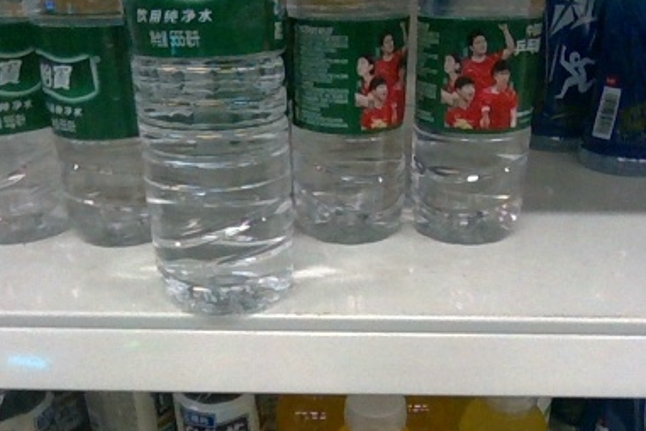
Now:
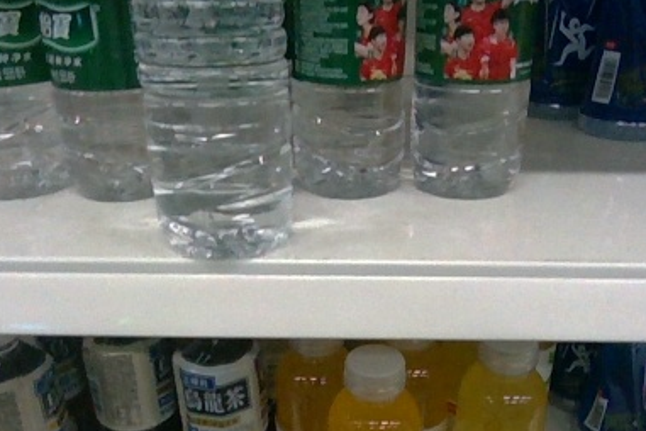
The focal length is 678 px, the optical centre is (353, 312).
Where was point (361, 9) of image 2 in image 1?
[362, 60]
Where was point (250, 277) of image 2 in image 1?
[251, 333]
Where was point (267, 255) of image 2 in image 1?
[268, 309]
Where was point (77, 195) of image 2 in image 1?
[77, 239]
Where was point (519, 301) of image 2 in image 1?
[519, 356]
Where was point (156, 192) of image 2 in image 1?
[156, 244]
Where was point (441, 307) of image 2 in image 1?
[441, 363]
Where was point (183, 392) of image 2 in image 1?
[184, 429]
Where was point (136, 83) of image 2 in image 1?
[136, 133]
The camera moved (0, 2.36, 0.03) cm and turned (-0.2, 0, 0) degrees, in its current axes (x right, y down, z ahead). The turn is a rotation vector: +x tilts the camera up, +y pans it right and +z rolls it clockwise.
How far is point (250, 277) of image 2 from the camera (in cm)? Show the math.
Match in image 1: (251, 333)
Lens distortion: small
Corrected for the turn = (251, 333) rotated by (0.2, 0, 0) degrees = (251, 331)
Shift in y = 331 - 277 = 54 px
Pixels from centre = 331 - 312 = 19 px
Depth = (focal length * move down - pixels from centre * move ahead) / shift = (678 * 2.36 - 19 * 0.03) / 54 = (1600.08 - 0.57) / 54 = 1599.51 / 54 = 29.6 cm
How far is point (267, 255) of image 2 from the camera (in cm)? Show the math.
Match in image 1: (268, 309)
Lens distortion: small
Corrected for the turn = (268, 309) rotated by (0.2, 0, 0) degrees = (268, 307)
Shift in y = 307 - 255 = 52 px
Pixels from centre = 307 - 312 = -5 px
Depth = (focal length * move down - pixels from centre * move ahead) / shift = (678 * 2.36 - (-5) * 0.03) / 52 = (1600.08 - (-0.15)) / 52 = 1600.23 / 52 = 30.8 cm
